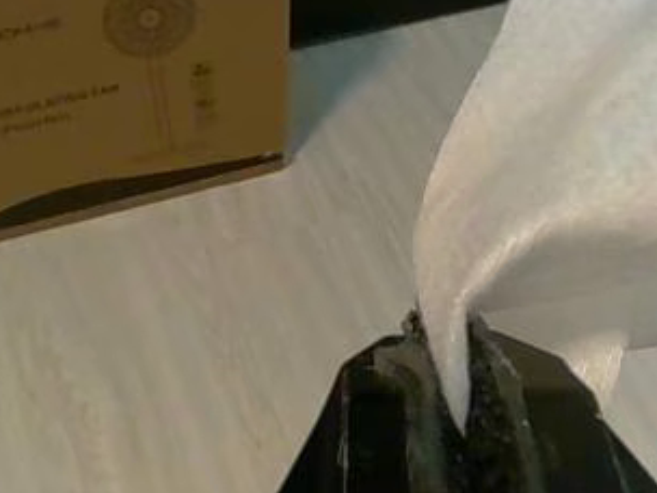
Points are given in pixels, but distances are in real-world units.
| direct distance the spot at (x=282, y=254)–the spot at (x=94, y=81) | 10.1 inches |
| the spot at (x=567, y=37) distance from viewpoint | 4.1 inches |
| the spot at (x=357, y=178) distance from viewpoint | 38.4 inches |
